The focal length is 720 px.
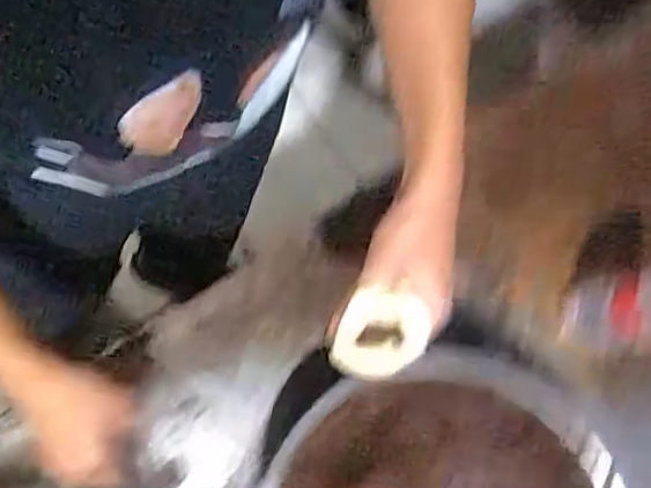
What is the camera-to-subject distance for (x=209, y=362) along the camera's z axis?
80.6 centimetres

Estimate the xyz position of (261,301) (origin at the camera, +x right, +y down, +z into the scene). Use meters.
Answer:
(-0.074, 0.066, 0.831)

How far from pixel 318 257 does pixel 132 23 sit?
0.46 meters

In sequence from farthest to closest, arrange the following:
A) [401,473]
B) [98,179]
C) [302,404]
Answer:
[302,404], [401,473], [98,179]

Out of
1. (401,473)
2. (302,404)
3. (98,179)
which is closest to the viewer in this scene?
(98,179)

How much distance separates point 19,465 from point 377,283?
0.45 m

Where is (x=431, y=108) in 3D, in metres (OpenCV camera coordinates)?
(0.077, -0.100, 0.543)

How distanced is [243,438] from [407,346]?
30.6 cm

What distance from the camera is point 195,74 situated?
43.3 centimetres

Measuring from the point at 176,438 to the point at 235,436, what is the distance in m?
0.06

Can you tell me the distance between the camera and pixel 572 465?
746 millimetres

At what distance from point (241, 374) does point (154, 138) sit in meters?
0.40

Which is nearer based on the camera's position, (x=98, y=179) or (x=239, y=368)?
(x=98, y=179)

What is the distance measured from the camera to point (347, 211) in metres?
0.87

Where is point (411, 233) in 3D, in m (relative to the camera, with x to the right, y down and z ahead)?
(0.061, -0.008, 0.537)

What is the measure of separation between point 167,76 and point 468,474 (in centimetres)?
49.1

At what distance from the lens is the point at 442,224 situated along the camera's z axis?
21.47 inches

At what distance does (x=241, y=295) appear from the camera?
833 mm

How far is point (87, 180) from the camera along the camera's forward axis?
0.53 metres

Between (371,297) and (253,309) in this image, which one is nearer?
(371,297)

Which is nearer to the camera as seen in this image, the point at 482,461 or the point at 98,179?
the point at 98,179

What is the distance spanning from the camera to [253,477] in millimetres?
764

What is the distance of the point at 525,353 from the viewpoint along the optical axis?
2.858ft
